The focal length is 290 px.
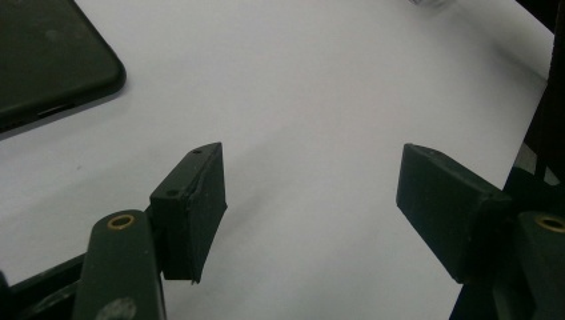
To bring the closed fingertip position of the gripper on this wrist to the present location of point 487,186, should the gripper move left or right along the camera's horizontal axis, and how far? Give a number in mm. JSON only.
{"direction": "right", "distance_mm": 42}

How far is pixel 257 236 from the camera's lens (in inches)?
5.83

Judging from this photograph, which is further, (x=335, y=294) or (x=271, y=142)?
(x=271, y=142)

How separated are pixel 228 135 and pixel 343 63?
121mm

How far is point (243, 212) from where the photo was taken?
151 mm

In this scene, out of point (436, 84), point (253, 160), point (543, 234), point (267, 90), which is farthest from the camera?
point (436, 84)

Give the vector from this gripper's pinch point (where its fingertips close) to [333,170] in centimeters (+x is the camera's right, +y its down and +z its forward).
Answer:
(2.3, -0.1, 7.0)

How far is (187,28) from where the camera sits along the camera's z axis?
0.627 feet

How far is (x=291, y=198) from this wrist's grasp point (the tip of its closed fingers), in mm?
53

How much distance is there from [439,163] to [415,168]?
0.01m

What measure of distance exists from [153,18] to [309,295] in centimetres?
19.1

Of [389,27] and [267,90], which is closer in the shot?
[267,90]

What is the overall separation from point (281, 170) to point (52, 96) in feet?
0.39

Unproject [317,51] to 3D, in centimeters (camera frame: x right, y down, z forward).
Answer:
(2.8, -8.6, 22.7)

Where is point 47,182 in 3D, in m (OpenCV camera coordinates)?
(-0.103, 0.010, 0.126)

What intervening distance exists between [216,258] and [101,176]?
6.6 cm

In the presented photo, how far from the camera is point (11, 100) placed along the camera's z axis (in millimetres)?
126

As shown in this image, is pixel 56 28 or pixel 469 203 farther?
pixel 56 28

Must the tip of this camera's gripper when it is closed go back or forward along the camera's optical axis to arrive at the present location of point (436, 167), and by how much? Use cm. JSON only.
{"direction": "back", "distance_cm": 2.8}

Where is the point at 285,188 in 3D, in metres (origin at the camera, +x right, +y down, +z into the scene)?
(0.002, 0.016, 0.166)

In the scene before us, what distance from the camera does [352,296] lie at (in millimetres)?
152

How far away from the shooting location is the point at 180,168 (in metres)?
0.08

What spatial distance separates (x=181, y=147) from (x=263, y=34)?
112 mm

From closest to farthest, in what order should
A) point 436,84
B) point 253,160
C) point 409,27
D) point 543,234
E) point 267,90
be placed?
point 543,234, point 253,160, point 267,90, point 436,84, point 409,27

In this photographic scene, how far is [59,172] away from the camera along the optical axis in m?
0.13

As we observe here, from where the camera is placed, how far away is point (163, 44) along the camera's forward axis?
0.18 metres

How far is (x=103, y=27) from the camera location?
16.9 cm
